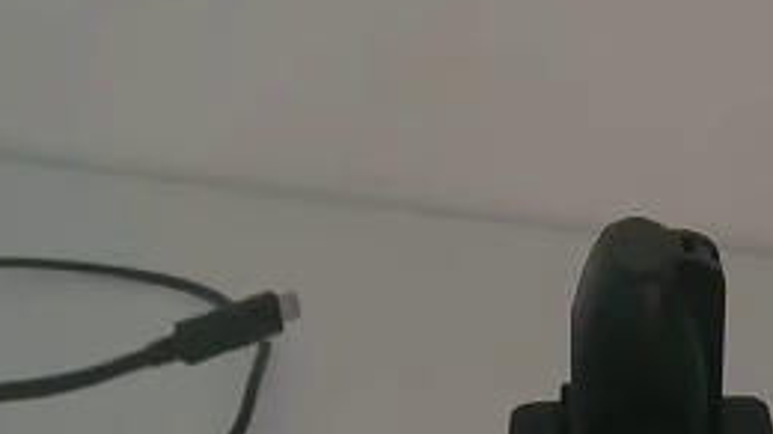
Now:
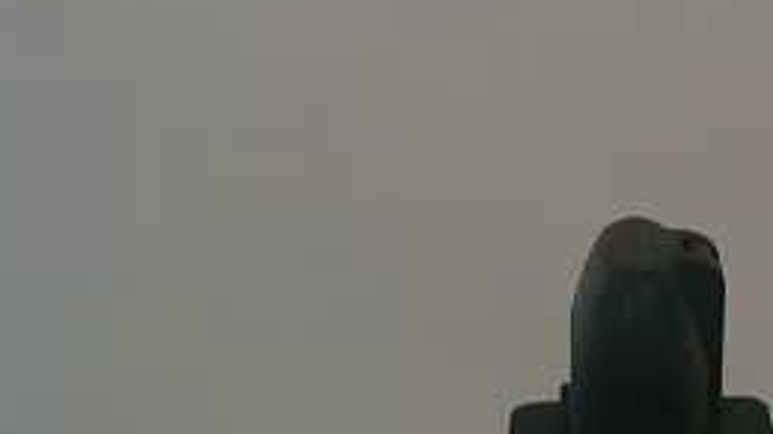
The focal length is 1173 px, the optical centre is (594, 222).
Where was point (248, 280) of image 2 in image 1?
out of view
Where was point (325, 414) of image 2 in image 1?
[99, 47]
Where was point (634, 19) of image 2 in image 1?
out of view
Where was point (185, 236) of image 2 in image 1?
out of view
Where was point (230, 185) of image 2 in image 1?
out of view
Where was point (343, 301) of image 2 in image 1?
out of view
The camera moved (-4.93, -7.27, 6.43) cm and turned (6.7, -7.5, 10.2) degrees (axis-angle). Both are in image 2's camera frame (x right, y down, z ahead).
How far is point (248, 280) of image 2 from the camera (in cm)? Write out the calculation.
In image 1: out of view, so can't triangulate
Depth by eye ≈ 54.5 cm
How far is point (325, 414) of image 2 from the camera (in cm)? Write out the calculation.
In image 1: (99, 47)
Lens distortion: small
With the camera's turn undone = (99, 47) rotated by (-6.7, 7.5, -10.2) degrees = (263, 262)
Disparity in y = 262 − 414 = -152 px
Pixels from centre = 262 − 222 = 40 px
Depth = (focal length × move down − pixels from centre × move ahead) ÷ disparity = (1173 × (-7.27) − 40 × 6.43) ÷ (-152) = (-8527.71 − 257.2) ÷ (-152) = -8784.91 ÷ (-152) = 57.8 cm
